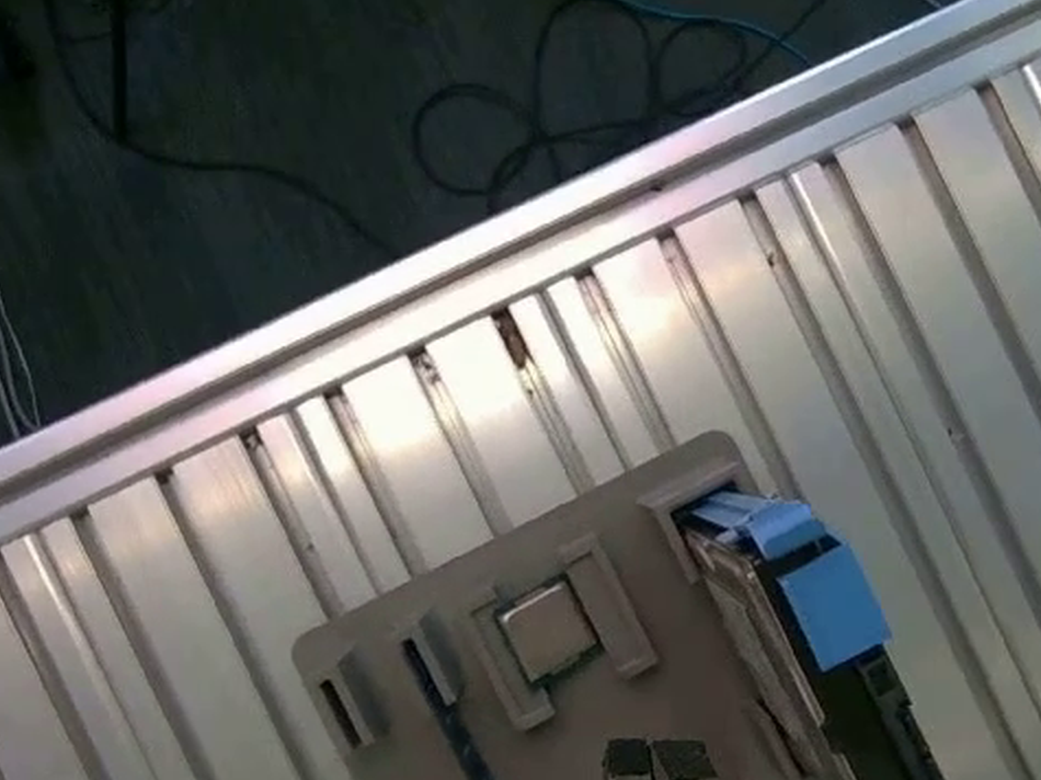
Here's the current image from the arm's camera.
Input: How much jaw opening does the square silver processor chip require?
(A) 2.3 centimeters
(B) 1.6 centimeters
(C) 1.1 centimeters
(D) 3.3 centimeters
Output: D
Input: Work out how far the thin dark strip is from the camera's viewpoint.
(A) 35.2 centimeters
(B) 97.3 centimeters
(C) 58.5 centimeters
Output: A
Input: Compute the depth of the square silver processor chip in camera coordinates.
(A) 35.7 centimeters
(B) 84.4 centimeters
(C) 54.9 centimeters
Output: A
